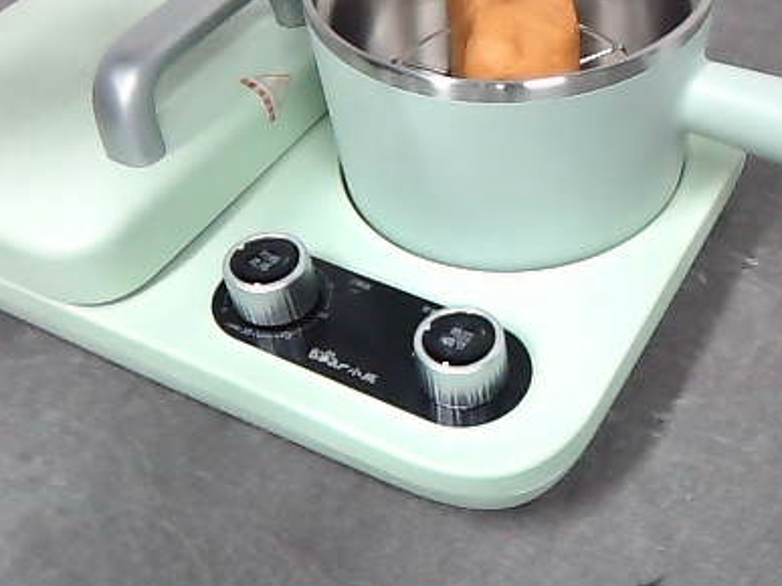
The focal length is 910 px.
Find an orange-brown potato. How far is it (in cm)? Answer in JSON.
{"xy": [508, 11], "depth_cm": 33.6}
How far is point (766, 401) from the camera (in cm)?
39.5
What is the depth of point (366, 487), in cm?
37.5
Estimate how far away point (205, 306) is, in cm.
36.2
